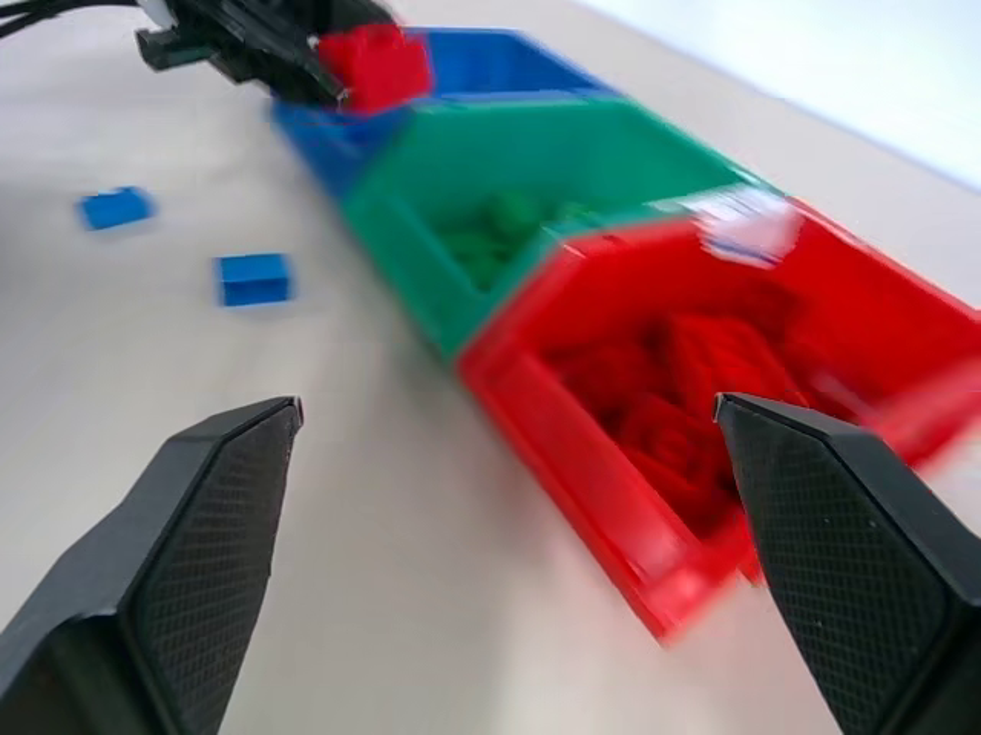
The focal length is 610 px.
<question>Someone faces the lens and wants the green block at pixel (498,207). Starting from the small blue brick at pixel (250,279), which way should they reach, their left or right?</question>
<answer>Left</answer>
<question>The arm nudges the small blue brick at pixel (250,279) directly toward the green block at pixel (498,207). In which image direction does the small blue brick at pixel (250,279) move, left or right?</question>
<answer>Right</answer>
